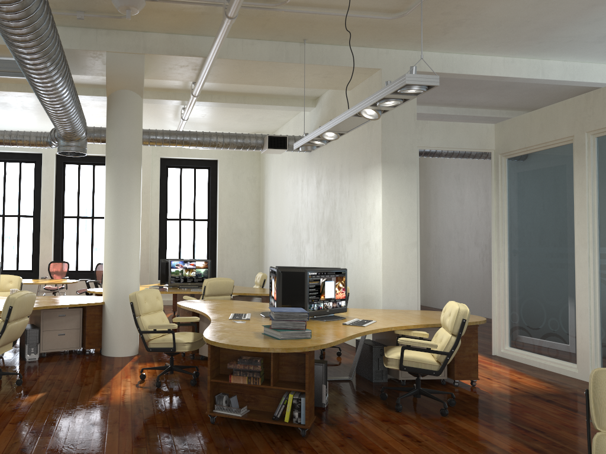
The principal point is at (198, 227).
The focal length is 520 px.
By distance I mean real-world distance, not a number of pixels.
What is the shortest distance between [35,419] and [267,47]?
5.59m

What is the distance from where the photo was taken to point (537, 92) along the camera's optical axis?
957 centimetres

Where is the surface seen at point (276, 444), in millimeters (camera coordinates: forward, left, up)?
(4017, -601, -1669)

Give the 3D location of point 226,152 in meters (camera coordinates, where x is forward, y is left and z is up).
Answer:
(14.30, -0.77, 2.04)

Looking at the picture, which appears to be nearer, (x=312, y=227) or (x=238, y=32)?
(x=238, y=32)

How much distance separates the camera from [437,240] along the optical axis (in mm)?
14112

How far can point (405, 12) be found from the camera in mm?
6445

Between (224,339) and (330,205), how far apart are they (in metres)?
5.59

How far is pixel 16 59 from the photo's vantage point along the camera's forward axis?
5.29 m

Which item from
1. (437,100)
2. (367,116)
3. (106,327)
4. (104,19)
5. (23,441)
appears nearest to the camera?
(23,441)

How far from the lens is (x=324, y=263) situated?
962 centimetres

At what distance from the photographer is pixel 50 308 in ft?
23.6

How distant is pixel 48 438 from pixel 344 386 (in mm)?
3242

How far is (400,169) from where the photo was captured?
7562 millimetres

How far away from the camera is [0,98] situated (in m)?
10.4

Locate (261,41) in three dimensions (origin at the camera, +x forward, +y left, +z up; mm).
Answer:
(7358, -893, 2601)

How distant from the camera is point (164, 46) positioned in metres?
7.17

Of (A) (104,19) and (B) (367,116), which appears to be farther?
(A) (104,19)

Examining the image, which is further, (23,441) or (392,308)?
(392,308)

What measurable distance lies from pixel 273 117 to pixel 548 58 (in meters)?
5.21

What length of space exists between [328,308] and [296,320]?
1.47 meters

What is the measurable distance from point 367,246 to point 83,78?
18.1ft

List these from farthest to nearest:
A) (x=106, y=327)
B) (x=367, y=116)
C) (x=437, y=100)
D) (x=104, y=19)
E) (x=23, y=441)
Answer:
1. (x=437, y=100)
2. (x=106, y=327)
3. (x=104, y=19)
4. (x=367, y=116)
5. (x=23, y=441)
